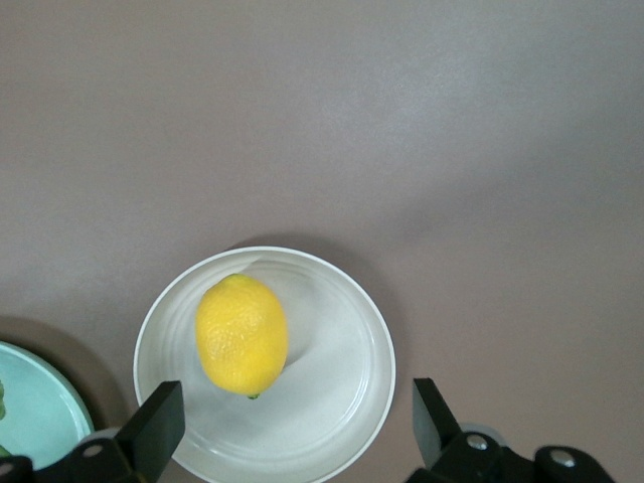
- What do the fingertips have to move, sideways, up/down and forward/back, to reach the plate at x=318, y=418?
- Seen from the gripper's frame, the fingertips reach the plate at x=318, y=418 by moving 0.7 cm right, 10.0 cm down and 14.1 cm forward.
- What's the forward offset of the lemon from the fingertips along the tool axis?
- The axial distance from the jaws to the lemon is 8.9 cm.
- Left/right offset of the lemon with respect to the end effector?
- Centering the tool tip on the lemon calls for a sideways translation of 4.3 cm left.
